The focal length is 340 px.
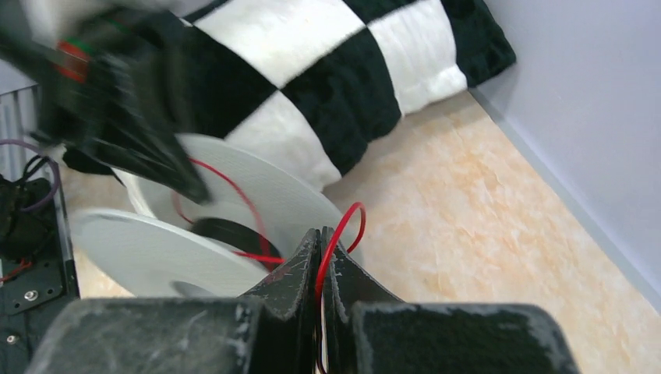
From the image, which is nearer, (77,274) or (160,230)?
(160,230)

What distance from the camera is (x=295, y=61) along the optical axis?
1.290 feet

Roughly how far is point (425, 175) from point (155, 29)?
1.482 feet

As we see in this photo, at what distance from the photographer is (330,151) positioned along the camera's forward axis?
1.427ft

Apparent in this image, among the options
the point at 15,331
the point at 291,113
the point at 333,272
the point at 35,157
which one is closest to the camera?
the point at 333,272

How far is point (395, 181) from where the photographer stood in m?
0.541

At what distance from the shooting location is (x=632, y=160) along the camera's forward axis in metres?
0.448

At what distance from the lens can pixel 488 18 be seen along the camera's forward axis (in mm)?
530

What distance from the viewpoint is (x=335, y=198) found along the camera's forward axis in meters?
0.526

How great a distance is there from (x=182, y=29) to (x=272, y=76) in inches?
8.15

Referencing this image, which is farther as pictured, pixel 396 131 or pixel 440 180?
pixel 396 131

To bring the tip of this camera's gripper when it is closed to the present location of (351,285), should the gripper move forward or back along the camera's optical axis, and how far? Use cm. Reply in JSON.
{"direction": "back", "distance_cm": 6.3}

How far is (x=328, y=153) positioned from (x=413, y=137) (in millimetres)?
208

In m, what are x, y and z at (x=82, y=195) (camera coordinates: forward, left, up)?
(0.521, 0.389, -0.009)

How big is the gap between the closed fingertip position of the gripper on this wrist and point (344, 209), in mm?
370

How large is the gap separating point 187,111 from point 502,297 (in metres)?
0.460

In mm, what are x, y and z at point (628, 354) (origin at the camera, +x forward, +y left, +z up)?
(437, -390, -216)

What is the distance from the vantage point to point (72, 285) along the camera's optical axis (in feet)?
1.509

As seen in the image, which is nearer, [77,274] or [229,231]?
[229,231]

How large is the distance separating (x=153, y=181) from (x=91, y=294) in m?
0.341

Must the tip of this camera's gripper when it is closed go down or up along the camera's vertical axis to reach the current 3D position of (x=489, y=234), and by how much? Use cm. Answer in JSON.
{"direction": "down", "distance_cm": 4.8}

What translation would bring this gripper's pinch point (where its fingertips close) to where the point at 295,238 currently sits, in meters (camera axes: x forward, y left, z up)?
(0.092, 0.021, -0.015)

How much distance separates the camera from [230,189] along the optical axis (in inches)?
9.13

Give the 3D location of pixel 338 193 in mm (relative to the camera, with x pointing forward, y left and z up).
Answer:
(530, -12, -7)

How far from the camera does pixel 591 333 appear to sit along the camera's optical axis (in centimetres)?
44.6

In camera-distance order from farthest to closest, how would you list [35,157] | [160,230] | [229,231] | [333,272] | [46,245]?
[35,157]
[46,245]
[229,231]
[160,230]
[333,272]

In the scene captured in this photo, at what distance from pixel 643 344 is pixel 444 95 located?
1.425ft
